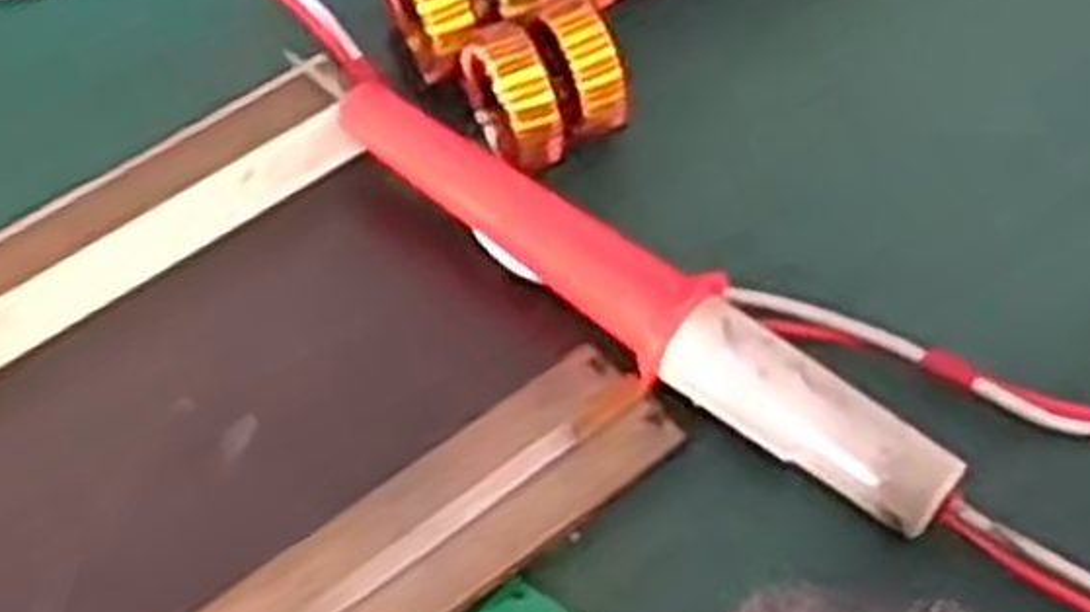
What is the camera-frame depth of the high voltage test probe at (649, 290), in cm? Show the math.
Edges: (344, 92), (939, 512)
Real span across the line of sight: about 24.0 cm
Apparent span = sqrt((939 - 344)^2 + (512 - 92)^2) = 728 px
Focal length: about 1550 px
Depth = focal length * real span / apparent span = 1550 * 24.0 / 728 = 51.1 cm
